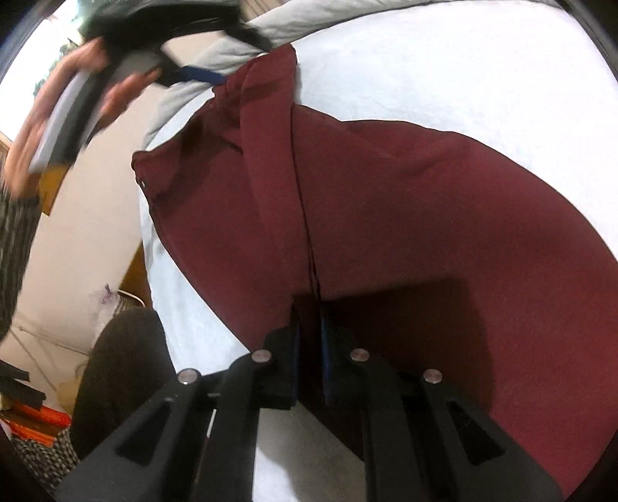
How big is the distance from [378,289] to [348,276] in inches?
0.71

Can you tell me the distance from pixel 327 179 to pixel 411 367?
125mm

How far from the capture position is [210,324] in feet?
0.57

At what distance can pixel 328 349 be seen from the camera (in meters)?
0.09

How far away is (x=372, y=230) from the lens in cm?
13.3

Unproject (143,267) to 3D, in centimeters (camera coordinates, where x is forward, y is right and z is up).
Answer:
(112.8, -97.5, -8.0)

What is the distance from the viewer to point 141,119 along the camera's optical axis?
790mm

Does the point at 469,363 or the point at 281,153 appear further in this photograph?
the point at 281,153

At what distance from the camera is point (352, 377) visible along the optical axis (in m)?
0.07

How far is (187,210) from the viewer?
0.21m

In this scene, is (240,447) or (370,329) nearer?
(240,447)

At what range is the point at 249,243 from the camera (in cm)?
17.2

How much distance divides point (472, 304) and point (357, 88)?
0.24m

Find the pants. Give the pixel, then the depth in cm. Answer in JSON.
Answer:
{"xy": [386, 201], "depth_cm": 13.4}

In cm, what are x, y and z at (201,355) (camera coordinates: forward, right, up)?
(16.5, -8.9, -8.3)

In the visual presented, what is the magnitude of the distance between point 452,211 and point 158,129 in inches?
29.20

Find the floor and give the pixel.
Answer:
(40, 360)

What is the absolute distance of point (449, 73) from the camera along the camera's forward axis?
0.16 metres

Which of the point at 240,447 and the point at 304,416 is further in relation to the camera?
the point at 304,416
